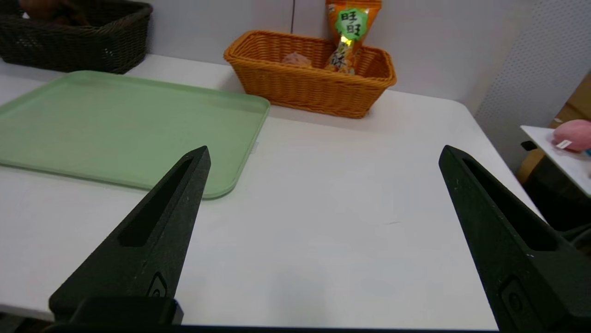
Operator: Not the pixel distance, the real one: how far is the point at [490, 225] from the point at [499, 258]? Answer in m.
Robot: Best guess: 0.009 m.
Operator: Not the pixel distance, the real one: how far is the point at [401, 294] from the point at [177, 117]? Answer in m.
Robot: Best guess: 0.413 m.
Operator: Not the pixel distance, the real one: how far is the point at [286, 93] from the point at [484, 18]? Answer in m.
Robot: Best guess: 0.409 m.
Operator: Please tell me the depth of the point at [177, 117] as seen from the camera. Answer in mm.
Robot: The point at [177, 117] sits about 488 mm away.
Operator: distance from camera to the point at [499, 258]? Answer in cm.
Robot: About 8.1 cm.
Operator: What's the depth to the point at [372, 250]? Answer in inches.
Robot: Its depth is about 12.7 in.
